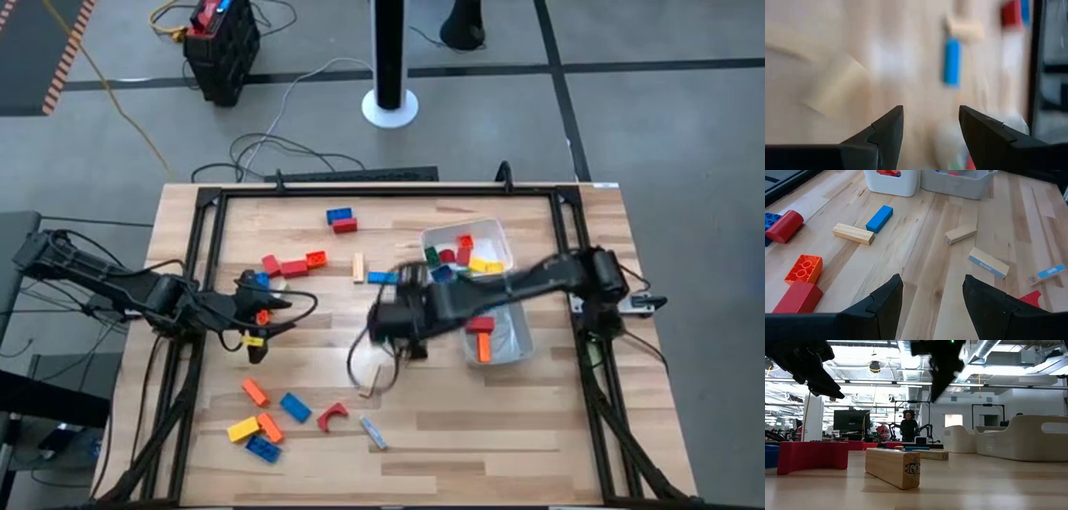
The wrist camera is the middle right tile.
The blue bar @ 879,218 has a depth from the camera of 13 in.
To line the gripper up with the blue bar @ 879,218, it should move 4 in to the left and 1 in up.
To bring the tool in line with the tan bar @ 853,233, nudge it left.
For the fingertips to be even with the tan bar @ 853,233, the arm must advance 8 in.
